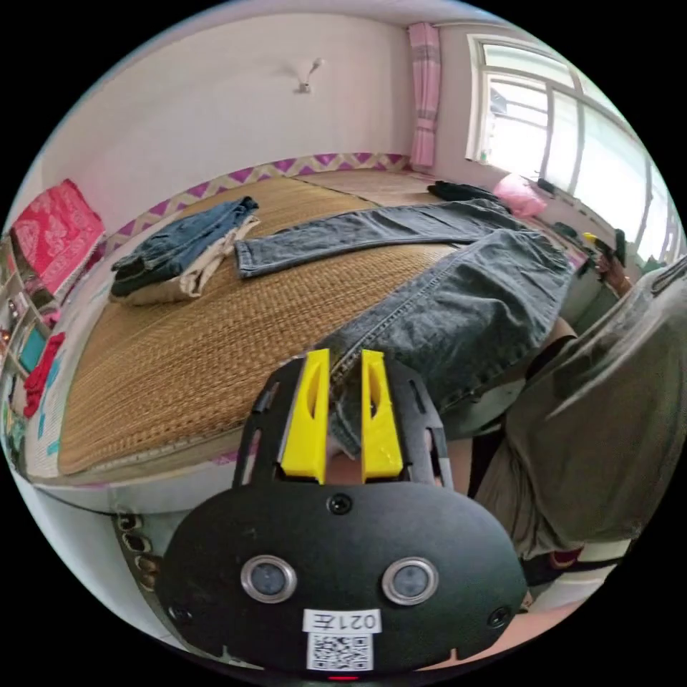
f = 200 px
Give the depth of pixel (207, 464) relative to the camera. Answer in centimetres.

Approximately 24.3 cm

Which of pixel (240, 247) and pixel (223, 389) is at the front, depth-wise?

Pixel (223, 389)

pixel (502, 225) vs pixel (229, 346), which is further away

Pixel (502, 225)

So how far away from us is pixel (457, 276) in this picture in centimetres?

Approximately 40.5 cm

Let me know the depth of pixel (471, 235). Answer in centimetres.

Approximately 66.5 cm

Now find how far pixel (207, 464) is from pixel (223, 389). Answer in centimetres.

Approximately 12.7 cm

